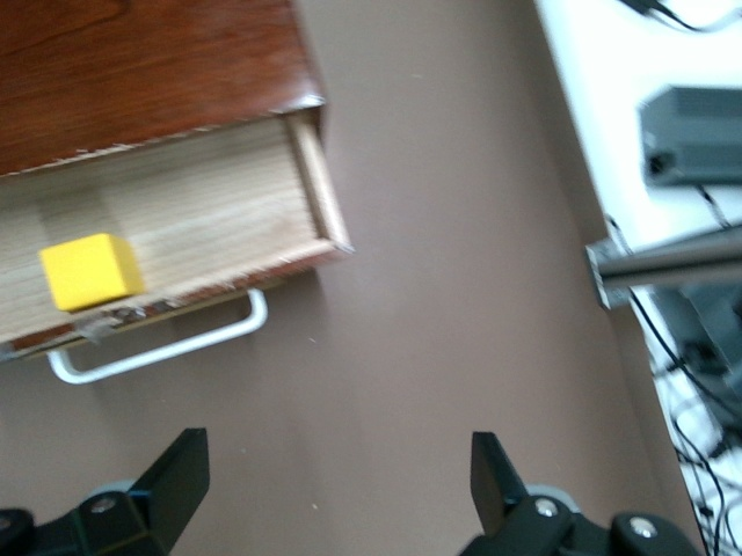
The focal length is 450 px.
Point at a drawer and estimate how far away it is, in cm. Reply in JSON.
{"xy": [225, 211], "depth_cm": 40.4}
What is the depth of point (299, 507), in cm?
50.6
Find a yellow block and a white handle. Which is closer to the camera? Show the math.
Yellow block: at (91, 271), depth ≈ 32.4 cm
White handle: at (63, 367), depth ≈ 37.7 cm
Comparison: 32.4 < 37.7
Closer: yellow block
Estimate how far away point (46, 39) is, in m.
0.306
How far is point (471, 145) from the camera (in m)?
0.571
